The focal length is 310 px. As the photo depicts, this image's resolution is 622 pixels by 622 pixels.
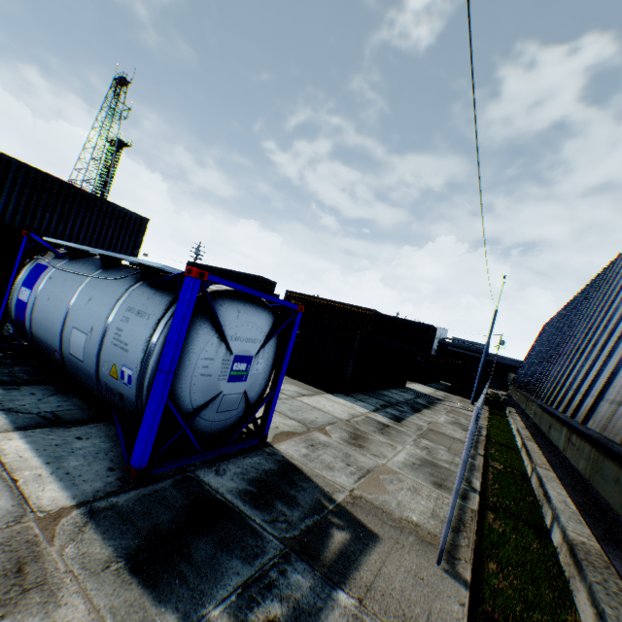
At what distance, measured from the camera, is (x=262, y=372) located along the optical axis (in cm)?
623

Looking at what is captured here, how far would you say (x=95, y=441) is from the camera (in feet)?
16.1

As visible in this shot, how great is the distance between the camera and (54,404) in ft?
18.7

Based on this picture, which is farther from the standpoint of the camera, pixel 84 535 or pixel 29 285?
pixel 29 285

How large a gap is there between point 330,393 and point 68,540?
441 inches

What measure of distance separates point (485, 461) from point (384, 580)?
8.71 m

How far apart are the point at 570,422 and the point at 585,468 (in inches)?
68.6

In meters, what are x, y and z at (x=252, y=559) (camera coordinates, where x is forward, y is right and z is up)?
(3.47, -0.66, -2.77)

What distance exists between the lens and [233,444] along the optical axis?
19.4 ft

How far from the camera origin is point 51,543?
9.80 feet

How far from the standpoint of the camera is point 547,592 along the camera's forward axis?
4379 mm

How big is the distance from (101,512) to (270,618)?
2.19m

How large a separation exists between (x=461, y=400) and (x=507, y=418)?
11.5 feet

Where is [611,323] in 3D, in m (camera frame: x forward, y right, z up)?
(11.66, 11.27, -0.46)

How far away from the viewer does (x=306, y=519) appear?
4445 millimetres

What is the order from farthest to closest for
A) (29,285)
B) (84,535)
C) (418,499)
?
(29,285) → (418,499) → (84,535)

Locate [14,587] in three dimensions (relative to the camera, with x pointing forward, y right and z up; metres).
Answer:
(2.52, -2.41, -2.24)

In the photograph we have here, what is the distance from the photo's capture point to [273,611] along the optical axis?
9.62ft

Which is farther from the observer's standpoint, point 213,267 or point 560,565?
point 213,267

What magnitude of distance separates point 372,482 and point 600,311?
49.6ft

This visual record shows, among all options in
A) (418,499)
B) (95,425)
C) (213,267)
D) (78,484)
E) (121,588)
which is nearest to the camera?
(121,588)

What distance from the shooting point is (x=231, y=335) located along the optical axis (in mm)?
5289

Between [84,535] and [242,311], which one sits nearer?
[84,535]
